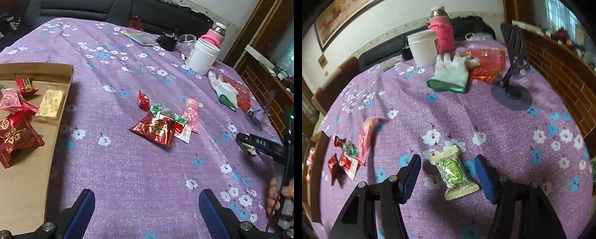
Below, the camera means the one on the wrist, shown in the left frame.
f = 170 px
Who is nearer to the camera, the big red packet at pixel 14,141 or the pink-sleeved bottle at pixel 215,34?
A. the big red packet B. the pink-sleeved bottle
A
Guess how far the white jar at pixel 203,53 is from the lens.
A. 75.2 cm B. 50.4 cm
B
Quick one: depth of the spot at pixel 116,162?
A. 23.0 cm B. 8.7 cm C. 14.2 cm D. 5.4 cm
A
